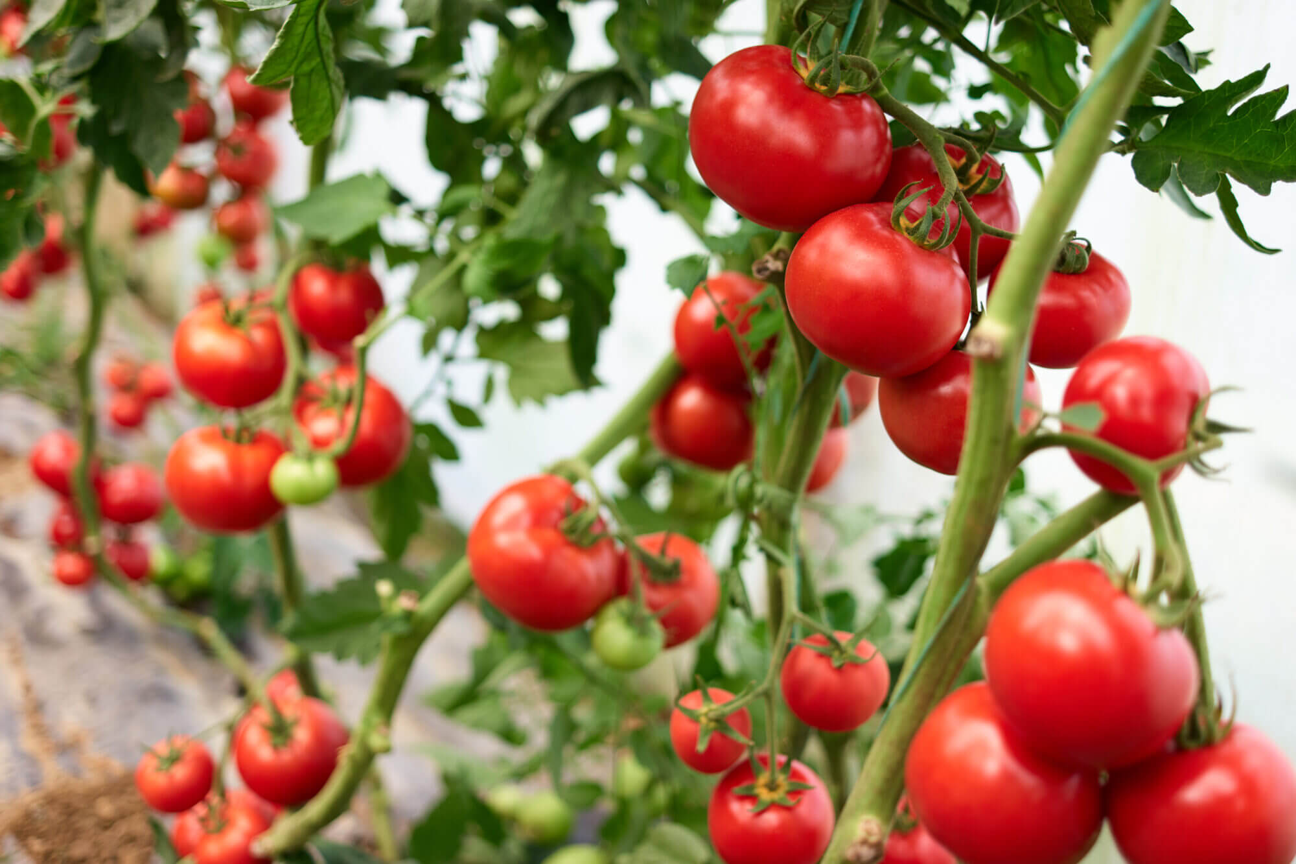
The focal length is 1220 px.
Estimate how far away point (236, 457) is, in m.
0.717
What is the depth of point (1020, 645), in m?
0.379
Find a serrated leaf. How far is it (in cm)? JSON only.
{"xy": [341, 208], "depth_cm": 68.5}
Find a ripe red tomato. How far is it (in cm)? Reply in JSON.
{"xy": [1086, 667], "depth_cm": 37.0}
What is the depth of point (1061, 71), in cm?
55.5
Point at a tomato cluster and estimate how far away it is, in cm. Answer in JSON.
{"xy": [114, 505], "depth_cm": 103.7}
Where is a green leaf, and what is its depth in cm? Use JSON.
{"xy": [350, 614], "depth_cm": 76.8}
